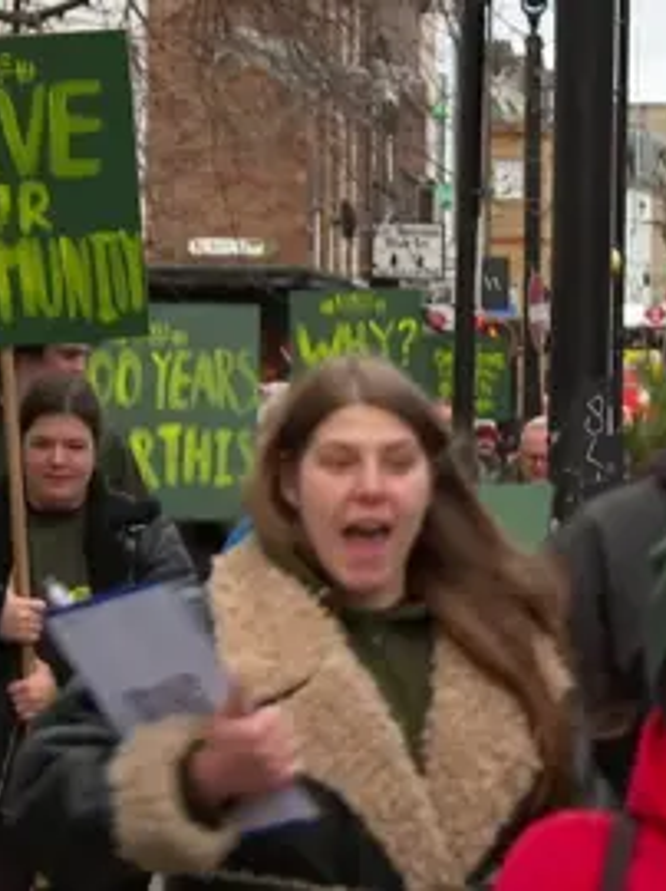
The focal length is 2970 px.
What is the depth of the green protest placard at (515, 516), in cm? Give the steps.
Endpoints: (478, 493), (552, 493)
Physical size ≈ 32.1 cm
Apparent size = 552 − 478 = 74 px
Depth = focal length × physical size ÷ apparent size = 2970 × 32.1 ÷ 74 = 1288.3 cm
